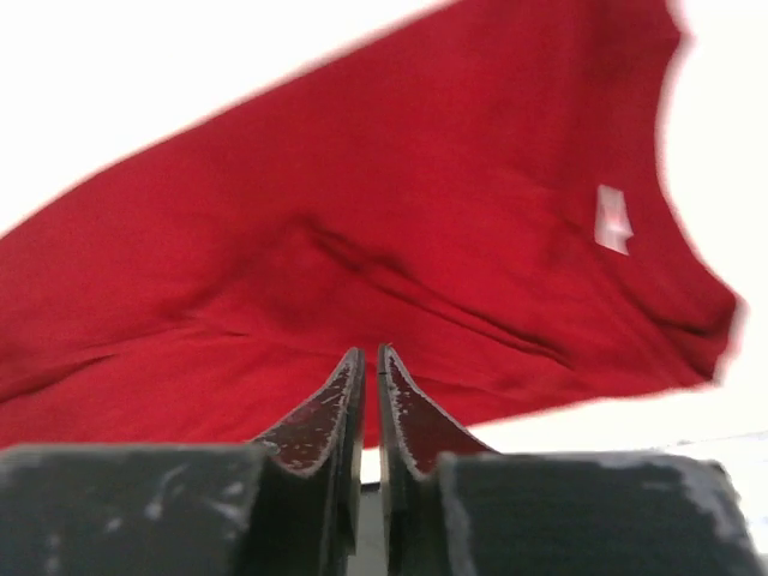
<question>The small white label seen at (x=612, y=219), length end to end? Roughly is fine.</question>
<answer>From one end to the other, the small white label seen at (x=612, y=219) is roughly 3 centimetres.</answer>
